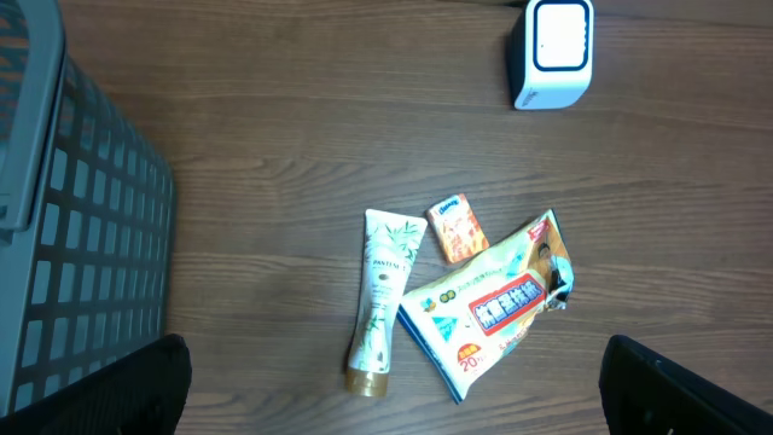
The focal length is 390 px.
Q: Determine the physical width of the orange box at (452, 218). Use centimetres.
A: 5 centimetres.
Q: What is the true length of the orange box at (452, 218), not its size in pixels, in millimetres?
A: 76 millimetres.
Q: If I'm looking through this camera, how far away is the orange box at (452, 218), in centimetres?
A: 48 centimetres.
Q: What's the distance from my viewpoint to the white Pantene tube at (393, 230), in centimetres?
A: 48 centimetres.
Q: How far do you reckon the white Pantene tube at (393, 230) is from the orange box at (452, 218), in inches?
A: 3 inches.
